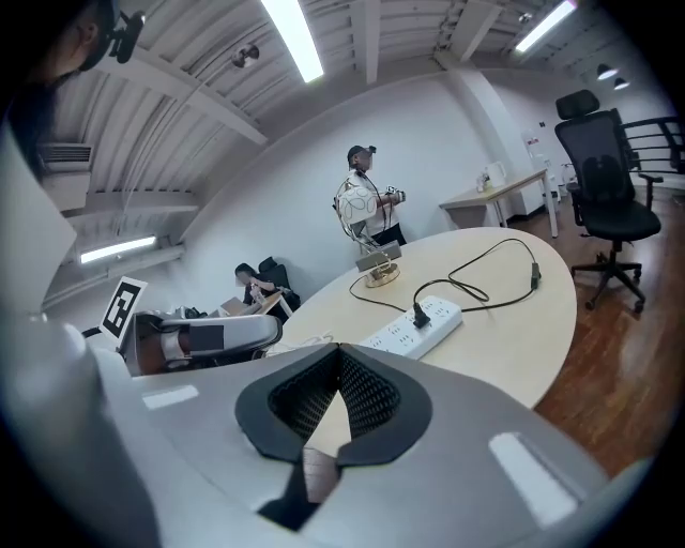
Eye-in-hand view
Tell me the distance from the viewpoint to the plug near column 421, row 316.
0.25 m
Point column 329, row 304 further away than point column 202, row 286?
no
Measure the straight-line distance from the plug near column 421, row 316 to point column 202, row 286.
3.70 m
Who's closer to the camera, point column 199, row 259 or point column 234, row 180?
point column 234, row 180
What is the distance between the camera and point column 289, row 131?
1.83 m
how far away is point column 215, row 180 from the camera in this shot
2.08 m
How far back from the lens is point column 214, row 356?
0.10 m
